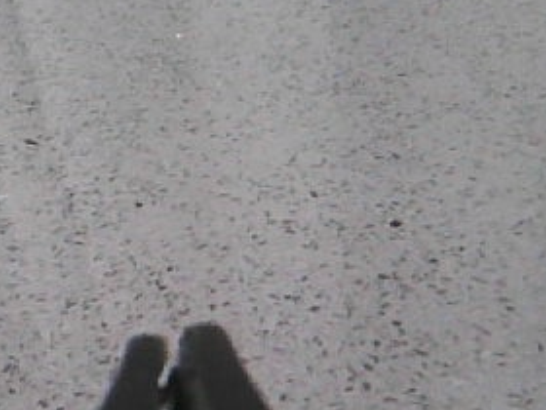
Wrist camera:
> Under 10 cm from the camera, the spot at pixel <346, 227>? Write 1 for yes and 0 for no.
0
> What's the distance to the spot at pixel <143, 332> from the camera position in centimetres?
About 23.6 cm from the camera.
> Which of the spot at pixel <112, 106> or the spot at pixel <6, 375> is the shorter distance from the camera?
That would be the spot at pixel <6, 375>.
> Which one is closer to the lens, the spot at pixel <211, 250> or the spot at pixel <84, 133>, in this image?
Going with the spot at pixel <211, 250>.
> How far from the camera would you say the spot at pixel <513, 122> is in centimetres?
32.1 cm.
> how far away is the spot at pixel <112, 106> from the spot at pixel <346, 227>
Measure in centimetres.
Around 11.0 cm, point to point.
